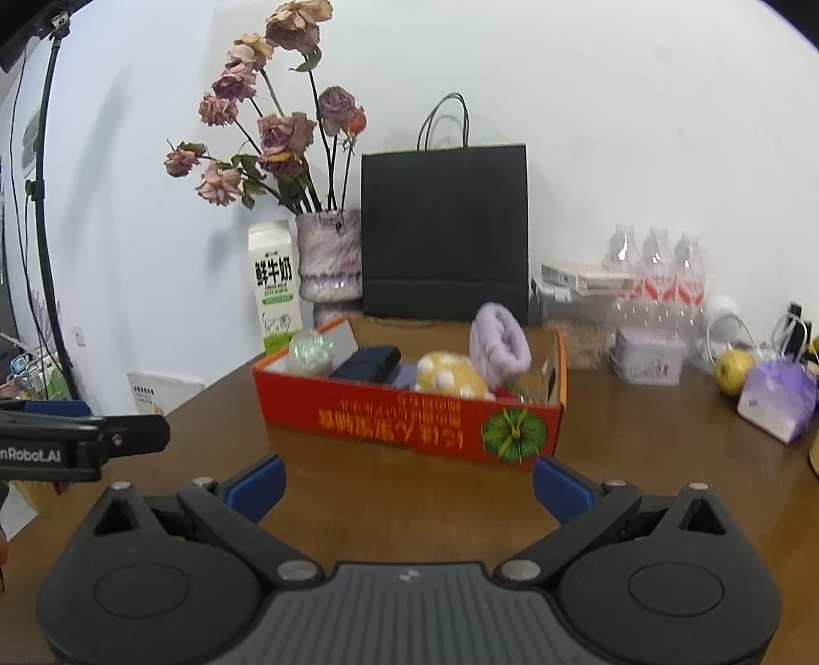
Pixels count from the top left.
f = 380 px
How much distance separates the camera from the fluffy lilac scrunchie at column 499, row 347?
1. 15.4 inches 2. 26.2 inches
1.
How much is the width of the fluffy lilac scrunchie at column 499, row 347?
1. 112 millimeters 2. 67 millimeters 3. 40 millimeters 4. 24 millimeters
2.
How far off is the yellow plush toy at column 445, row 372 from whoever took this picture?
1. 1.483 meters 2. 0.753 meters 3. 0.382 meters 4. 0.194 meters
3.
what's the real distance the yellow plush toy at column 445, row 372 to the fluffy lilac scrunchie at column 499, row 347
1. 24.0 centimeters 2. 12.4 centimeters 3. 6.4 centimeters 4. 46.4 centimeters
3.
